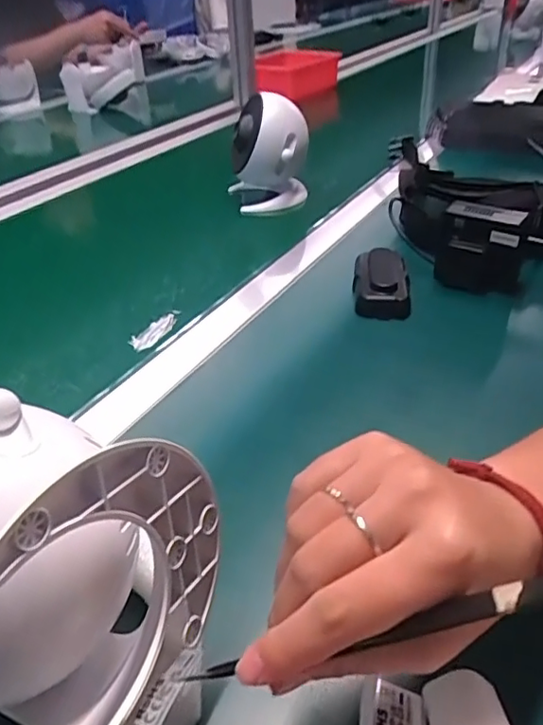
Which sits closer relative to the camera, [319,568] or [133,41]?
[319,568]

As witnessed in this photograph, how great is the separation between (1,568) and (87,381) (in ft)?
1.103

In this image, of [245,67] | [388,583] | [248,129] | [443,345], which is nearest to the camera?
[388,583]

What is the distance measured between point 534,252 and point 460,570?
435 mm

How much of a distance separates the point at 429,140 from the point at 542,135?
17.7 centimetres

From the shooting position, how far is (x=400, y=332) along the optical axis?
1.788ft

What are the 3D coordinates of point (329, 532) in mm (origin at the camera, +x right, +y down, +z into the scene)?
(20, 59, 202)

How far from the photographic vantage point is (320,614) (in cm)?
18.8

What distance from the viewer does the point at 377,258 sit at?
22.45 inches

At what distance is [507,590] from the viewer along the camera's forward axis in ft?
0.584

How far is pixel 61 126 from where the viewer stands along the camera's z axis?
1.480 metres

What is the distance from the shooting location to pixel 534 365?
53.1 centimetres

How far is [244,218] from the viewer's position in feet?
2.559

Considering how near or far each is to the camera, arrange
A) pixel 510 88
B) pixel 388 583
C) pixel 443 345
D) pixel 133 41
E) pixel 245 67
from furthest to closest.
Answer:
pixel 133 41
pixel 510 88
pixel 245 67
pixel 443 345
pixel 388 583

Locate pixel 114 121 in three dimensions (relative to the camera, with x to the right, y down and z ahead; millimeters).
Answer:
(-365, -561, 1349)

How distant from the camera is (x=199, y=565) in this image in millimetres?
241

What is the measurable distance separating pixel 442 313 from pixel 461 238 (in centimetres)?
7.6

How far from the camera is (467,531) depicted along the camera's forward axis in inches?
7.40

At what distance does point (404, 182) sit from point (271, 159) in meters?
0.168

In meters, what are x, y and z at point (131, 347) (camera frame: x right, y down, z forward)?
(-0.123, -0.013, 0.512)

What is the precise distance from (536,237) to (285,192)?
364 millimetres

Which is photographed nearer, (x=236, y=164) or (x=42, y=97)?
(x=236, y=164)

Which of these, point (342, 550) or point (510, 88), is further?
point (510, 88)
